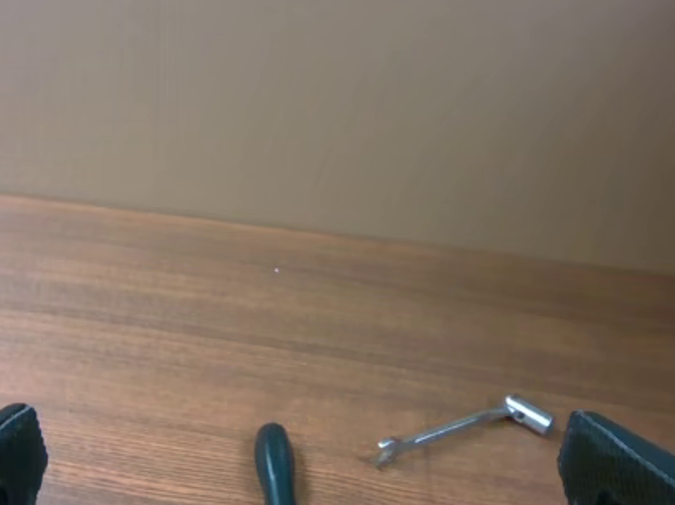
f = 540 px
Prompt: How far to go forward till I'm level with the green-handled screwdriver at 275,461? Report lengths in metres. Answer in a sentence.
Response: Projected onto the approach axis, the distance from the fingertips to the green-handled screwdriver at 275,461 comes to 0.150 m.

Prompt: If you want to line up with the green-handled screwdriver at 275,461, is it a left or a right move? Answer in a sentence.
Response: Relative to my fingers, the green-handled screwdriver at 275,461 is on my left.

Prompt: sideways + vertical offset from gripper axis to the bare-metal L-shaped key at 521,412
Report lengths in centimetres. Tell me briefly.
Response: You'd move 15.2 cm to the right and 19.4 cm down.

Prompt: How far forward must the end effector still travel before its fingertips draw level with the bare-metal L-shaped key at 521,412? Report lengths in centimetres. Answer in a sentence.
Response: Ignoring sideways offset, the bare-metal L-shaped key at 521,412 is ahead of the fingertips along the gripper's axis by 21.8 cm.

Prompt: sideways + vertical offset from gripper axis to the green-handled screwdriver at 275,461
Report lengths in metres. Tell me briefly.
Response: Move 0.015 m to the left and 0.169 m down.

